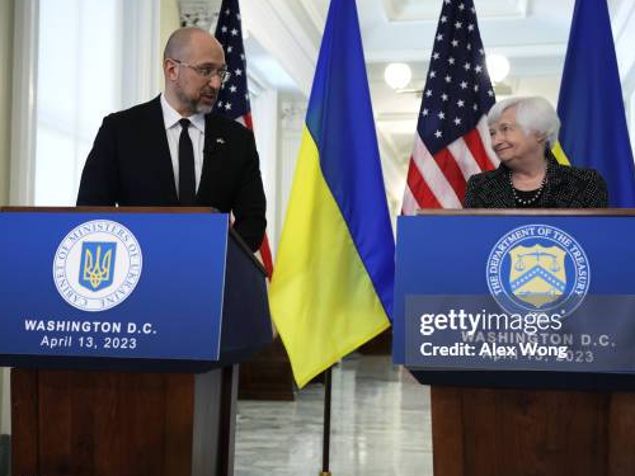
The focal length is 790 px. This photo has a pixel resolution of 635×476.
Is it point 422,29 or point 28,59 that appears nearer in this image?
point 28,59

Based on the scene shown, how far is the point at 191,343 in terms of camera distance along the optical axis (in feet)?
5.55

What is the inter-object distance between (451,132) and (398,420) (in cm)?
281

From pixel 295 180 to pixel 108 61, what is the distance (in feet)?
7.84

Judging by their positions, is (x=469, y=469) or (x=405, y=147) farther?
(x=405, y=147)

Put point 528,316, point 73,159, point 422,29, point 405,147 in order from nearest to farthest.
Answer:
point 528,316 → point 73,159 → point 422,29 → point 405,147

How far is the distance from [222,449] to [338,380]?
6850mm

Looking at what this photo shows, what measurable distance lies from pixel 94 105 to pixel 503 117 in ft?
11.0

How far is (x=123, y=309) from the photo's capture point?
1.72 m

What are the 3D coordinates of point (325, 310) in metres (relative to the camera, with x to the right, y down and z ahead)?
(0.03, 0.30, 3.28)

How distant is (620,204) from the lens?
12.5 feet

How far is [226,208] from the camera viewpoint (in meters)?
2.40

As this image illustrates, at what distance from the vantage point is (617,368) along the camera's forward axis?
5.60 ft

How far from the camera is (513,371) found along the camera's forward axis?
5.81ft

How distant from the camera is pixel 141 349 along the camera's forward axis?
171 centimetres

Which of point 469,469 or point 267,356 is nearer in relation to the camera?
point 469,469

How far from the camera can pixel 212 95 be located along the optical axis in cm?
236

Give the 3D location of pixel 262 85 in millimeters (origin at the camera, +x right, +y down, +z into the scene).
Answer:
(-629, -1738, 9020)

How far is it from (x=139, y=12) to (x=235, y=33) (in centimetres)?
122

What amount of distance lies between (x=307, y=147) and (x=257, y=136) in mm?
5691

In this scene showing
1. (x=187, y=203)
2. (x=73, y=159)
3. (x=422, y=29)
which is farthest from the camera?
(x=422, y=29)

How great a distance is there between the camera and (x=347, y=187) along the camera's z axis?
137 inches

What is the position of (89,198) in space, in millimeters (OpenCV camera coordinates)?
(-647, -112, 2251)
